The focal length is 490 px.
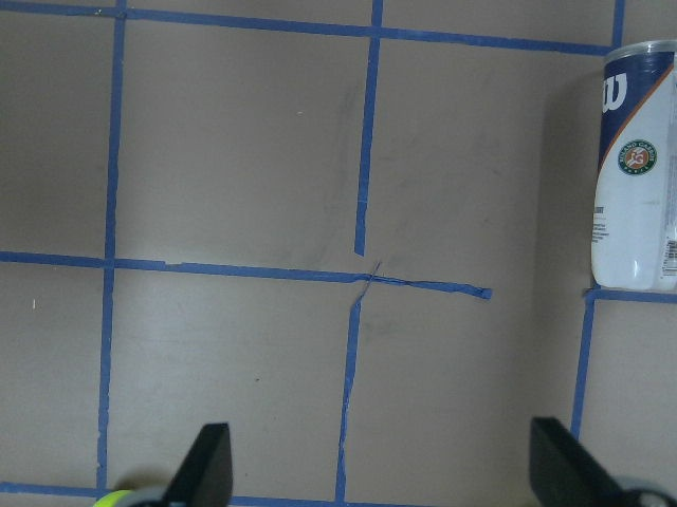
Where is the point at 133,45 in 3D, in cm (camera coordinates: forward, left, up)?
(46.5, 19.6, 19.9)

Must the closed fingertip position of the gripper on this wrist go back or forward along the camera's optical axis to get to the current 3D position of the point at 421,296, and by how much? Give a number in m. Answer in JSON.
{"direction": "forward", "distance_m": 0.327}

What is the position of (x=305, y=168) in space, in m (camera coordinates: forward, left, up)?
(0.477, 0.034, 0.084)

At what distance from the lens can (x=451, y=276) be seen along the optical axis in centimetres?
48.7

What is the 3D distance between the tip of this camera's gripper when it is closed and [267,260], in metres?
0.336

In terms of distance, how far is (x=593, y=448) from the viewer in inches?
19.74

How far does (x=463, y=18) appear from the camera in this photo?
0.471 metres

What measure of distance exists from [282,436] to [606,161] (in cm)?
40.1

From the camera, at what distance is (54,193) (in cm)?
47.2

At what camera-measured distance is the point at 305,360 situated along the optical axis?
0.488 meters

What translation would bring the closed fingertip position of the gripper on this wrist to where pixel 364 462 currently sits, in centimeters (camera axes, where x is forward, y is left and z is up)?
(33.6, -1.3, -15.2)

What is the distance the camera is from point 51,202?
0.472 meters

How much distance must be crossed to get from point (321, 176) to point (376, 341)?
6.76 inches

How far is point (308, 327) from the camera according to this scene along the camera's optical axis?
1.595 feet

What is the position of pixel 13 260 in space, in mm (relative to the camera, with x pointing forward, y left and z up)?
(475, 317, -5)

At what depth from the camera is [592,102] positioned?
48.1 cm

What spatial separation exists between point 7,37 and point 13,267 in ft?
0.720

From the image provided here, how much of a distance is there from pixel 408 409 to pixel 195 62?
0.398 metres

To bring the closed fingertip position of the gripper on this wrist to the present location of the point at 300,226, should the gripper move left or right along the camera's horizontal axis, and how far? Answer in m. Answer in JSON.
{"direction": "left", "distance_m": 0.050}

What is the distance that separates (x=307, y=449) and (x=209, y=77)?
378mm

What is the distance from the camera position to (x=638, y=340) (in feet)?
1.628

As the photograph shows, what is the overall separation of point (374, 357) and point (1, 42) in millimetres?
469
